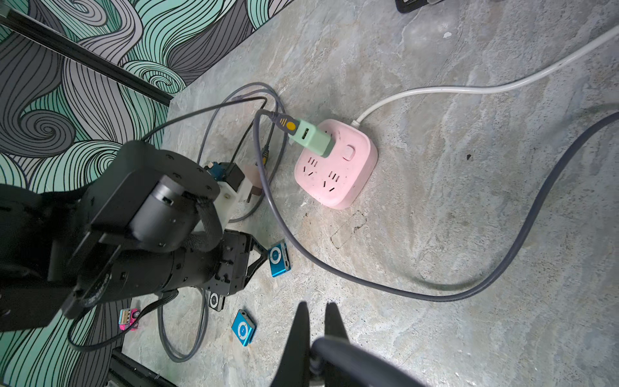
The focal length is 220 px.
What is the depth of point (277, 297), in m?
0.315
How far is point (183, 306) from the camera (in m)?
0.437
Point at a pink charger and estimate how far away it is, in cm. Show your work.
Position in the image: (332, 178)
Opposite edges: (315, 198), (356, 129)
Size in the image = √((356 - 315)² + (198 - 129)²) = 80 px
True size ≈ 9.8 cm
Distance from the camera = focal length × true size / size in the image = 220 × 9.8 / 80 = 26.9 cm
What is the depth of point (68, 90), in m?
0.571
